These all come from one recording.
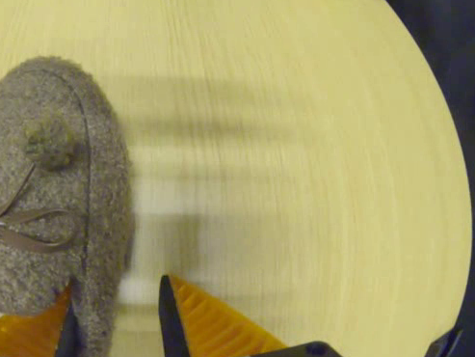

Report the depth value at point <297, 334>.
The distance between the camera and point <297, 334> comes out to 0.198m.
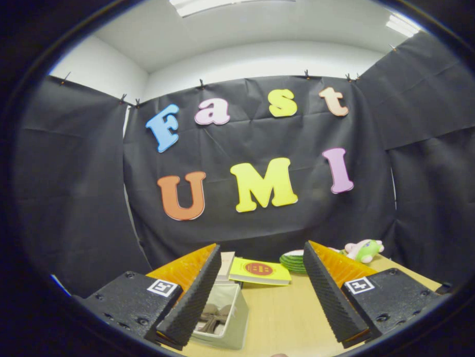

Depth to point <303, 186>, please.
Point <303, 186> appears at a camera distance of 0.961m.
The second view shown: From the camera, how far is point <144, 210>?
Point <144, 210> sits 1.042m from the camera.
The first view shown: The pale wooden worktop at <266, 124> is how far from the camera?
The pale wooden worktop at <266, 124> lies at roughly 0.236m from the camera.
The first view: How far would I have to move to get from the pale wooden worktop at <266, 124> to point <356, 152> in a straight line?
Between the pale wooden worktop at <266, 124> and point <356, 152>, the distance is 0.091m.
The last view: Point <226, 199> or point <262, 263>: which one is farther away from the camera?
Between point <226, 199> and point <262, 263>, the one lying at greater depth is point <226, 199>.
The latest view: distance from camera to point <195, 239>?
The distance between the camera and point <195, 239> comes out to 0.978m.
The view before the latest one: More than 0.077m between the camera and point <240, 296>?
yes
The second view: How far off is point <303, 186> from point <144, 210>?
The distance of point <144, 210> from point <303, 186> is about 1.071m.
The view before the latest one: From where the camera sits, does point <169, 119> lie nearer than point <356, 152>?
yes
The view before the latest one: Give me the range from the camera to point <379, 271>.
Point <379, 271> is at a depth of 0.241m.
